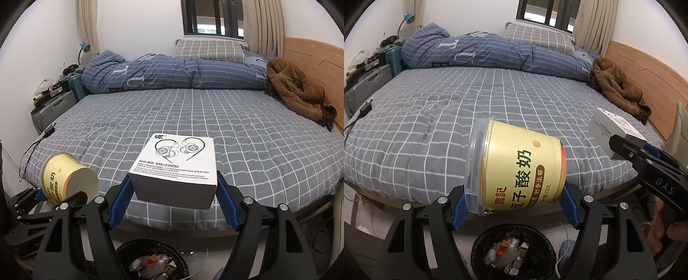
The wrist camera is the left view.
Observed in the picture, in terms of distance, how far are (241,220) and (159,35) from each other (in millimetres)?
1493

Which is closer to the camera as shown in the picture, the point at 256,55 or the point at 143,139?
the point at 143,139

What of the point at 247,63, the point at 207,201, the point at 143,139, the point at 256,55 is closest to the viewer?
the point at 207,201

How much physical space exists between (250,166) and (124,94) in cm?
94.3

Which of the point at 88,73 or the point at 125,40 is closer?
the point at 88,73

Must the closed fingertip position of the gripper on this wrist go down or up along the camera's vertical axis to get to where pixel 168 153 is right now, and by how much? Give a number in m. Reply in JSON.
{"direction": "up", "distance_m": 0.025}

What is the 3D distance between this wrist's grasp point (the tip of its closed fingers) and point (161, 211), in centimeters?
15.5

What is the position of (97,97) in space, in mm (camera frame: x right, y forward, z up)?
(-659, 948, 363)

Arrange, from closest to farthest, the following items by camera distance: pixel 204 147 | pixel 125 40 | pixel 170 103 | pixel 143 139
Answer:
pixel 204 147
pixel 143 139
pixel 170 103
pixel 125 40

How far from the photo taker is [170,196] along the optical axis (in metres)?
0.104

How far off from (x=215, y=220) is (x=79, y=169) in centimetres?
25.8

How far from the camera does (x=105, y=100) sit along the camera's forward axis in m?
0.853

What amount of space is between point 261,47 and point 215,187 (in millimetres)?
1537

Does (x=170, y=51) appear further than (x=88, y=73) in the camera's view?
Yes

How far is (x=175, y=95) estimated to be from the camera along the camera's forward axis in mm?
793

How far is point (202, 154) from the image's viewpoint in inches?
4.72

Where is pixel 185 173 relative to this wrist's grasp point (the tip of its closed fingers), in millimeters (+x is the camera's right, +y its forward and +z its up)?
(7, -29, 11)

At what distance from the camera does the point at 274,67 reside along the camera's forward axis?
25.80 inches

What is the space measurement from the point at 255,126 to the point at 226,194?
0.456 m

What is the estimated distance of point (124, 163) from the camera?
33.5 cm

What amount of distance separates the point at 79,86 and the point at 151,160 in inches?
52.70

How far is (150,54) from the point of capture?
0.939 metres

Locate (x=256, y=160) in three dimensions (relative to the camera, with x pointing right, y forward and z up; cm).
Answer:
(22.1, 30.8, -5.5)

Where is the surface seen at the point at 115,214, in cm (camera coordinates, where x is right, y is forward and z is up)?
(-3.5, 6.4, -4.4)

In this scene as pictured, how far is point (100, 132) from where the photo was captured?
0.468 meters

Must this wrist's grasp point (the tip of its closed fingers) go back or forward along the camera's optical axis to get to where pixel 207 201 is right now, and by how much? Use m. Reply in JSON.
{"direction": "back", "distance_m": 0.028}

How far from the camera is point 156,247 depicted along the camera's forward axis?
377 millimetres
